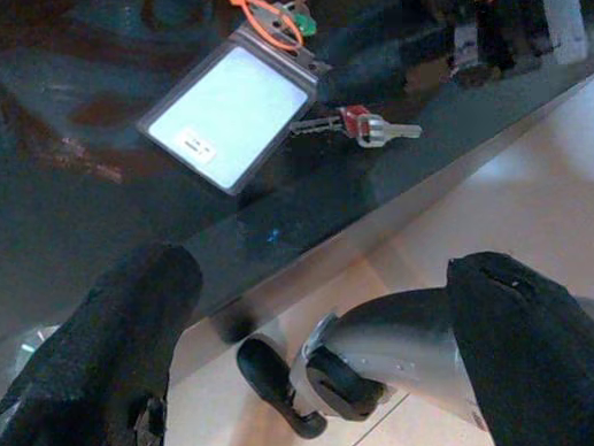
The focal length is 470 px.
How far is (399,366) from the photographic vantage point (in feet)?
1.25

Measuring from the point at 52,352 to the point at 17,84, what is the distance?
233 millimetres

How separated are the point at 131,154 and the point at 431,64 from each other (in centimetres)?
15.7

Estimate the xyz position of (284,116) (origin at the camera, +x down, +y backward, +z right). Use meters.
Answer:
(-0.059, -0.262, -0.007)

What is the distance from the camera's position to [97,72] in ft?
0.84

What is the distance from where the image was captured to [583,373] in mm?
65

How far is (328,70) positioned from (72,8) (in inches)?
6.04

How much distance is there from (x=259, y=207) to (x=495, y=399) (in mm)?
186

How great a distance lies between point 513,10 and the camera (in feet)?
0.58

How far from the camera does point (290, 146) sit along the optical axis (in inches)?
10.59

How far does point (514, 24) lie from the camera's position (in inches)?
7.11

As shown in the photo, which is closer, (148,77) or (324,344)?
(148,77)

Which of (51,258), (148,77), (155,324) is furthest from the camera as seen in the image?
(148,77)

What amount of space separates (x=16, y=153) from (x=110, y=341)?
0.681 ft

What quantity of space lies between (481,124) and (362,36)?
0.12 m

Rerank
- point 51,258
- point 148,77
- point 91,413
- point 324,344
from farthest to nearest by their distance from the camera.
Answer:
1. point 324,344
2. point 148,77
3. point 51,258
4. point 91,413

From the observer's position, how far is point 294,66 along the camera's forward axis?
271 mm

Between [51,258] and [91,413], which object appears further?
[51,258]

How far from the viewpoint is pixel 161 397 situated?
81 mm

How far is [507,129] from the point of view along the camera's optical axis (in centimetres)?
32.4

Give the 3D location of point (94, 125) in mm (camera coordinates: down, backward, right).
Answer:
(-52, -245, -109)

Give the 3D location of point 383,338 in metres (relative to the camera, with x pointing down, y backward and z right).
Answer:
(0.098, -0.395, 0.073)

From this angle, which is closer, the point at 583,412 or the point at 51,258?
the point at 583,412
